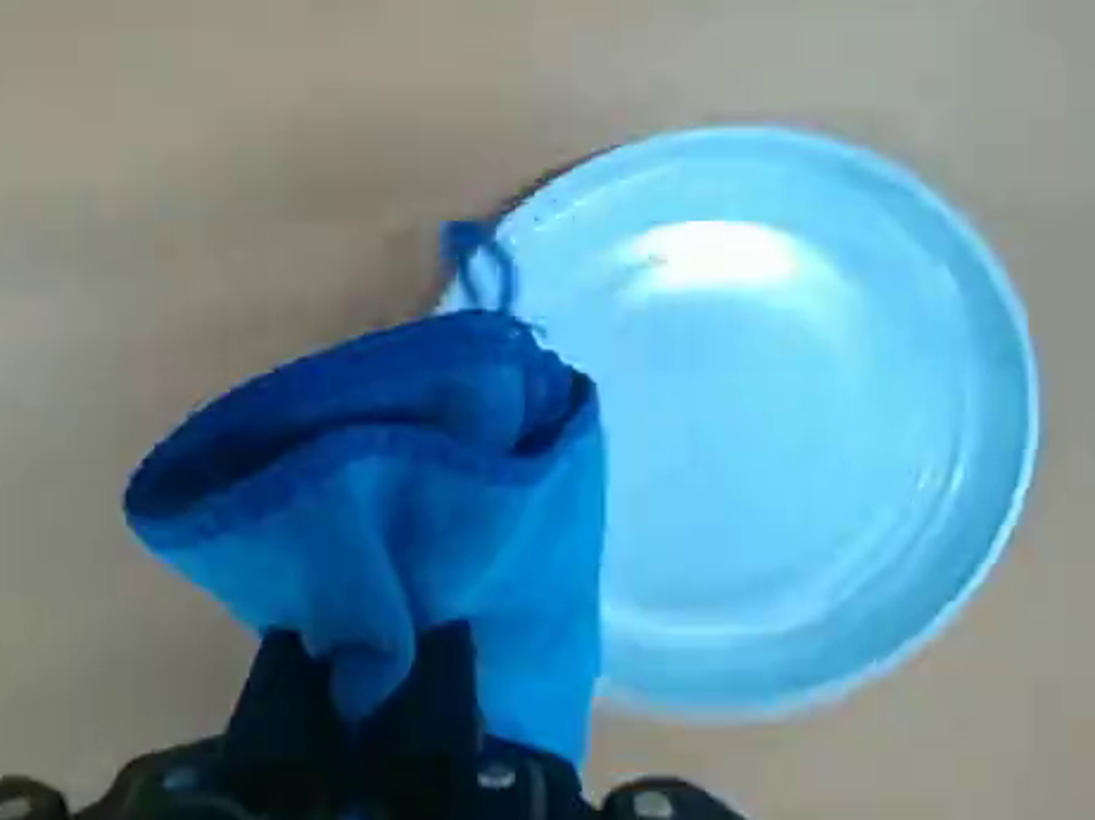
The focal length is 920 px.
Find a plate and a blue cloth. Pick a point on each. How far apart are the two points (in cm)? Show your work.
Plate: at (796, 331), depth ≈ 30.3 cm
Blue cloth: at (397, 486), depth ≈ 13.1 cm
Offset across the image ≈ 13.0 cm
Depth offset = 30.3 − 13.1 = 17.2 cm
Total distance = √(offset across the image² + depth offset²) = √(13.0² + 17.2²) = 21.6 cm
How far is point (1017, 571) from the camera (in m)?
0.32
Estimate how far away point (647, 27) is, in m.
0.29
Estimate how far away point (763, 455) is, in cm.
31.4
